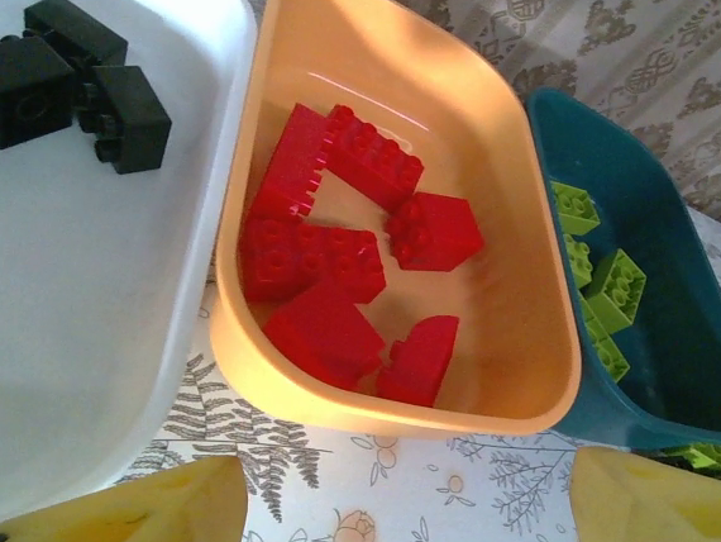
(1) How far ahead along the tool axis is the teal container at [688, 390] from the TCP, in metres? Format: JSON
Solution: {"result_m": 0.201}
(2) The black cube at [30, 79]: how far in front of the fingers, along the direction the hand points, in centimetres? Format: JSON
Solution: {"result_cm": 12.7}
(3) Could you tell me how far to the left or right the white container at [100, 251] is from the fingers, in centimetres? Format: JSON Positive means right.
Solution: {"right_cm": -12.2}
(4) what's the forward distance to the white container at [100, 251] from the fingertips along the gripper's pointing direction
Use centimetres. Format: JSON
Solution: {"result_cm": 11.4}
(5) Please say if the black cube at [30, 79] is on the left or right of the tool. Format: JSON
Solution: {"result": "left"}
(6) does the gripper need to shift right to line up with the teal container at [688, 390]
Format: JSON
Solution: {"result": true}
